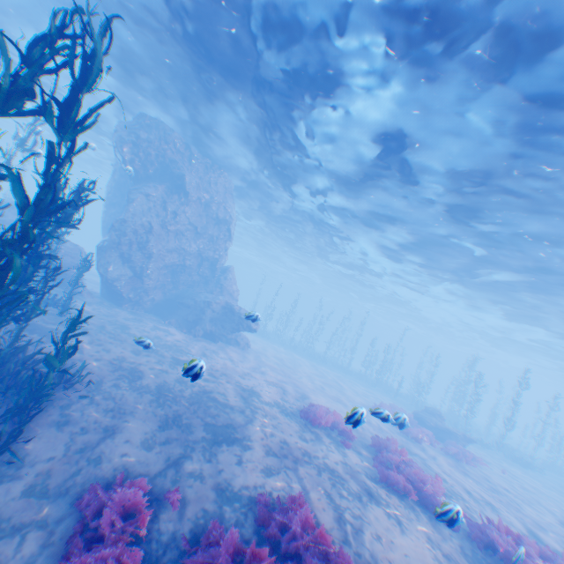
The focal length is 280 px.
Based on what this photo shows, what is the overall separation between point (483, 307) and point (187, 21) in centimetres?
3390

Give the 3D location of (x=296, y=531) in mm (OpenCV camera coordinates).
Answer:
(283, 4866, 5492)

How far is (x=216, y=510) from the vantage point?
19.6 feet

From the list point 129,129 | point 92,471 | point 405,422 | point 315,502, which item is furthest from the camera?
point 129,129

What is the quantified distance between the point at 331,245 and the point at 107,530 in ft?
93.6

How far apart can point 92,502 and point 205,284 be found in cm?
1845

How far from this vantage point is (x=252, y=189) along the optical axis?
24891mm

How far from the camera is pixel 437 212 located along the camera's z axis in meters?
16.4

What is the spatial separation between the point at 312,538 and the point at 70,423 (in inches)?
246

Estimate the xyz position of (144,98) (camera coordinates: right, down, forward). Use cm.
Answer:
(-865, -1152, 1769)

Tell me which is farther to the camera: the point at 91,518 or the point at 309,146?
the point at 309,146

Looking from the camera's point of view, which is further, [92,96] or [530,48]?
[92,96]

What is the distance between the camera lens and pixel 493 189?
42.0 ft

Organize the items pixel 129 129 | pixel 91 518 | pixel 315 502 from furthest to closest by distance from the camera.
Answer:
pixel 129 129, pixel 315 502, pixel 91 518

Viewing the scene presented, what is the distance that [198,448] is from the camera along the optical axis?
764 centimetres

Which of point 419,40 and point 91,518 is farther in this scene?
point 419,40

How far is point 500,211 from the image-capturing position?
14.0 m

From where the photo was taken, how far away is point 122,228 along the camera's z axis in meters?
17.9

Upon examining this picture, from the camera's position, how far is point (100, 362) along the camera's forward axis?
9797 mm

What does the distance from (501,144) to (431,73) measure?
3978 mm

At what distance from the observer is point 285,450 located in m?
8.79

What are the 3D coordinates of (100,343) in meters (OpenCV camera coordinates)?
(-7.16, 2.41, 11.09)

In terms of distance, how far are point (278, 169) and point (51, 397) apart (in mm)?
17066
